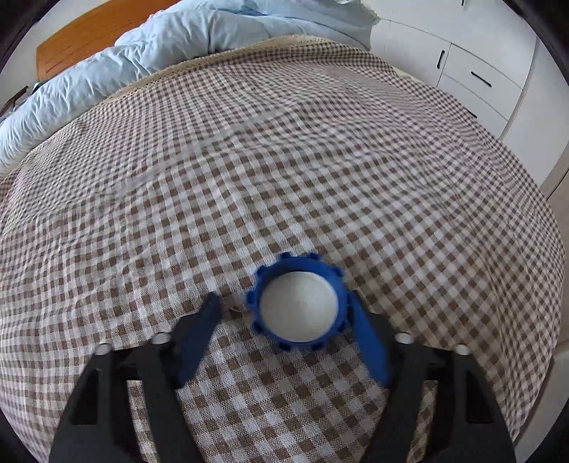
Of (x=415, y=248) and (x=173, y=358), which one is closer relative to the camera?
(x=173, y=358)

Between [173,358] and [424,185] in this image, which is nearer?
[173,358]

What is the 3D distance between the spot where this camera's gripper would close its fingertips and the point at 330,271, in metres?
0.035

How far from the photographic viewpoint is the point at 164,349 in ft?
0.212

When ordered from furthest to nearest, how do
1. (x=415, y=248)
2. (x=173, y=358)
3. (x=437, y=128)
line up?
(x=437, y=128) → (x=415, y=248) → (x=173, y=358)

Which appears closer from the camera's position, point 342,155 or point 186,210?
point 186,210

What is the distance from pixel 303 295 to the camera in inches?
4.72

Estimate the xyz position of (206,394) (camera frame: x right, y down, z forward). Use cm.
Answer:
(-3.9, 7.9, 8.7)

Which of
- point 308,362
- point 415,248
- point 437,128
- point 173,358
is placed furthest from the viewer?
point 437,128

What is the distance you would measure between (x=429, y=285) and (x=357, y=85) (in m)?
0.386

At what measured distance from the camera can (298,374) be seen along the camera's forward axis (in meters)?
0.096

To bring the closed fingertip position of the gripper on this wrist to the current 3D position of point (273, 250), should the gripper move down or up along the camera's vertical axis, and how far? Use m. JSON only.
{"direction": "up", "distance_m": 0.028}

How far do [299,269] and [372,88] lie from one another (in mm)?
406

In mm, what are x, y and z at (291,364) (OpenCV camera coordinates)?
(5, 64, 100)

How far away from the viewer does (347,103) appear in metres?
0.260

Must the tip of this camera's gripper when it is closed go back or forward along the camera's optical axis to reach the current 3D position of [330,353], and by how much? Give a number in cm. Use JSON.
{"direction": "back", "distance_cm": 2.7}

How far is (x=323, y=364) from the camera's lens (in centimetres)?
10.0

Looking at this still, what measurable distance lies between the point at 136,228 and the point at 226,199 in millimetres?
75

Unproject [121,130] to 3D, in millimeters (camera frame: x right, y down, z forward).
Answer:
(-237, -162, 230)

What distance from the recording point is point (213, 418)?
3.10 inches

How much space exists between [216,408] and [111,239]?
0.468 feet

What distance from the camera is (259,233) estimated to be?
0.141m

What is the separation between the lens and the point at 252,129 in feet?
0.687

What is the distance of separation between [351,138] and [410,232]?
12.2cm

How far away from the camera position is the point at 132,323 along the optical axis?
10.4 centimetres

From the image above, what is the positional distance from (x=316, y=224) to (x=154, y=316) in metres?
0.120

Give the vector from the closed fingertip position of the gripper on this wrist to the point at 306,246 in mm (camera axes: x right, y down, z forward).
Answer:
(15, -30, 7)
